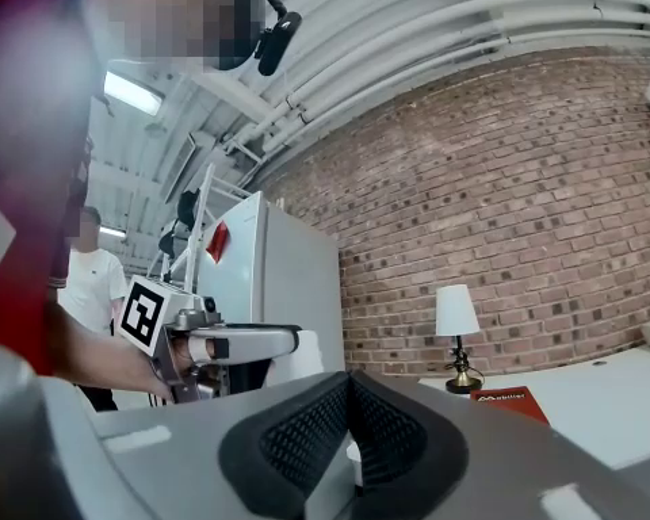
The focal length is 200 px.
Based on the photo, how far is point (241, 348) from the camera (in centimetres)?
18.6

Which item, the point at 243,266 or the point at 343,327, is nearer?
the point at 243,266

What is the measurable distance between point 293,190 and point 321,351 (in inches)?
53.58

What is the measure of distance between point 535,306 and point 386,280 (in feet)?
2.275

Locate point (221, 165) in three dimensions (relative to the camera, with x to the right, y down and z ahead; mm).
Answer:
(-1093, -983, 1984)

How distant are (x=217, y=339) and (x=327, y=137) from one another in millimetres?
1842

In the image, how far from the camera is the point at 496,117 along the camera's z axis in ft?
2.521

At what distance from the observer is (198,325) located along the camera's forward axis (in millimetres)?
198

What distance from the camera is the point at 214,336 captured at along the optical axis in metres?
0.183

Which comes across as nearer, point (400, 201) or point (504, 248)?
point (504, 248)

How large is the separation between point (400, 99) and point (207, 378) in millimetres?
1789

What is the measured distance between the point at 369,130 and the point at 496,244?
1161 mm

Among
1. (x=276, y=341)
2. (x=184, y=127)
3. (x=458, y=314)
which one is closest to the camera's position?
(x=276, y=341)

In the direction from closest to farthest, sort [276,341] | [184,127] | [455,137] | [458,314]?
[276,341] < [458,314] < [455,137] < [184,127]

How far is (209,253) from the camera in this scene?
93.8 centimetres

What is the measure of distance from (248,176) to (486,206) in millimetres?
2106

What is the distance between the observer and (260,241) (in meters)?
0.731

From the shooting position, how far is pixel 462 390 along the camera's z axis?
518 millimetres

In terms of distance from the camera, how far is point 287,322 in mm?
749

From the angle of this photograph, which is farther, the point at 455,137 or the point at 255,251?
the point at 455,137

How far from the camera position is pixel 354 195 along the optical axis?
1285 millimetres

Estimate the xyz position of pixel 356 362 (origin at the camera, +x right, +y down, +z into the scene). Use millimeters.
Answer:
(162, 550, 1009)

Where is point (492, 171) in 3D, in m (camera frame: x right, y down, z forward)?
(0.789, -0.451, 0.759)
